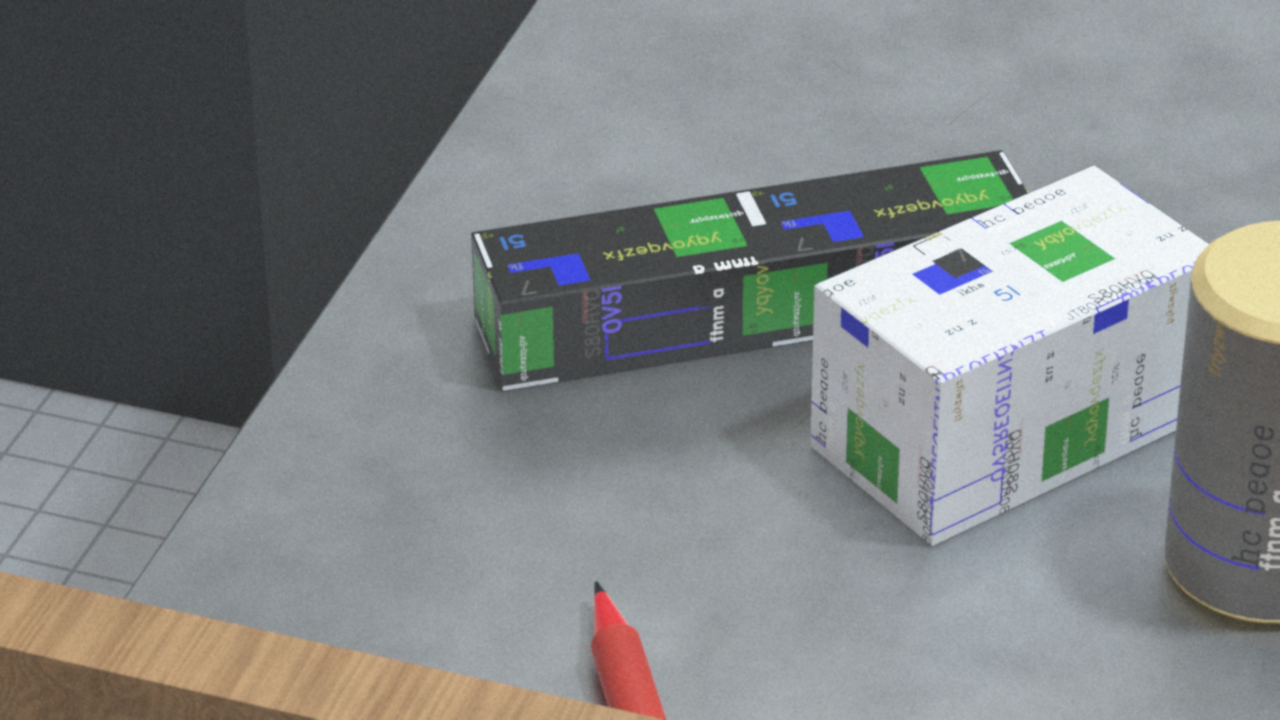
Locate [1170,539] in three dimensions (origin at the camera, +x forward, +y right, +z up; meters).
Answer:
(1.284, 0.177, -0.060)

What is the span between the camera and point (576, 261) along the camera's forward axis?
1.376 metres

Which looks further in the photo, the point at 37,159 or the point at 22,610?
the point at 37,159

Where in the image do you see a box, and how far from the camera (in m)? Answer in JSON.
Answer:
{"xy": [705, 266], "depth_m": 1.373}

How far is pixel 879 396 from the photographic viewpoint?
4.268 feet

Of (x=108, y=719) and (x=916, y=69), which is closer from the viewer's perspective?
(x=108, y=719)

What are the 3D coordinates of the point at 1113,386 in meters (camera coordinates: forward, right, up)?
(1.323, 0.163, -0.009)

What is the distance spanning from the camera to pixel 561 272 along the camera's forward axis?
53.96 inches

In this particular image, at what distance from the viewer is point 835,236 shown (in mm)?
1388

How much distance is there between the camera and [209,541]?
131.3 centimetres

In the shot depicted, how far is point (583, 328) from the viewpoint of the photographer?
1.372 m

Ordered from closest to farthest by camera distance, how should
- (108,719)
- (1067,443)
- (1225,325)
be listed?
(108,719) → (1225,325) → (1067,443)

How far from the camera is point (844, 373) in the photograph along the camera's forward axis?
4.313 feet

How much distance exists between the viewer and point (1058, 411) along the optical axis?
1312mm

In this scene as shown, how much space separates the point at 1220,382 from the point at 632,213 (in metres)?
0.264

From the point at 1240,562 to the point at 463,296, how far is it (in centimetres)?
32.4

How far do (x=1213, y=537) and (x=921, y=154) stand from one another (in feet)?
0.950

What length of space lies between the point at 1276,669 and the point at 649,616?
0.677 feet
